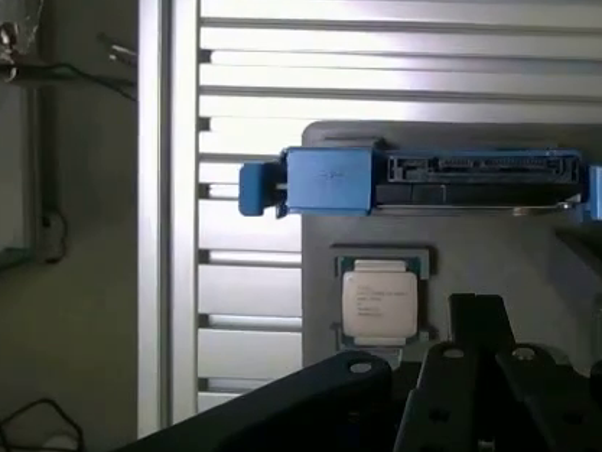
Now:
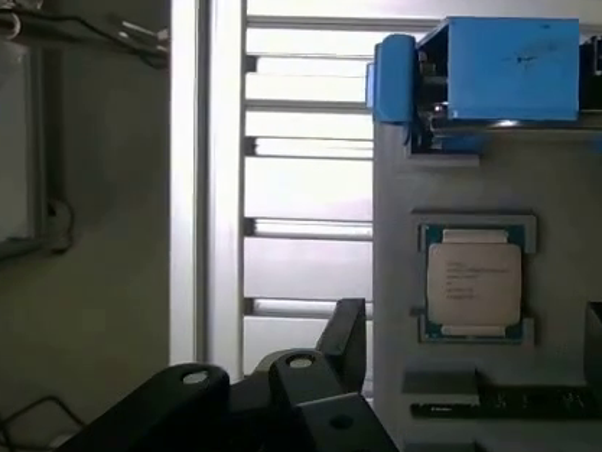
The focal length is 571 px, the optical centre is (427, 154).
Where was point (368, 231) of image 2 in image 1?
[300, 260]
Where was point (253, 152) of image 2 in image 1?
[206, 195]
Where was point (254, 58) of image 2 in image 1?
[207, 119]
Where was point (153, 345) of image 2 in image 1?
hidden
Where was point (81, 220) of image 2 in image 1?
[74, 231]
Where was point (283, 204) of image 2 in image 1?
[233, 237]
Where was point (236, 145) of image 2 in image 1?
[191, 190]
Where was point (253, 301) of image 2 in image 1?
[207, 316]
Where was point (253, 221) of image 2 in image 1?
[208, 252]
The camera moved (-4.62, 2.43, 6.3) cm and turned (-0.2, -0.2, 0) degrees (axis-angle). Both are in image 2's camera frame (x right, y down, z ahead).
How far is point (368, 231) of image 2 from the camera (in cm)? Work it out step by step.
Same point in image 1: (300, 260)
Lens distortion: small
With the camera's turn undone = (300, 260) rotated by (0.2, 0.2, 0) degrees = (302, 258)
Disparity in x = 302 - 368 = -66 px
Pixels from centre = 302 - 427 = -125 px
Depth = (focal length * move right - pixels from centre * move ahead) / disparity = (571 * (-4.62) - (-125) * 6.3) / (-66) = (-2638.02 - (-787.5)) / (-66) = -1850.52 / (-66) = 28.0 cm
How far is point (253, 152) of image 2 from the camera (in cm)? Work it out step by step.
Same point in image 1: (206, 195)
Lens distortion: small
With the camera's turn undone = (206, 195) rotated by (0.2, 0.2, 0) degrees = (208, 193)
Disparity in x = 208 - 253 = -45 px
Pixels from centre = 208 - 427 = -219 px
Depth = (focal length * move right - pixels from centre * move ahead) / disparity = (571 * (-4.62) - (-219) * 6.3) / (-45) = (-2638.02 - (-1379.7)) / (-45) = -1258.32 / (-45) = 28.0 cm
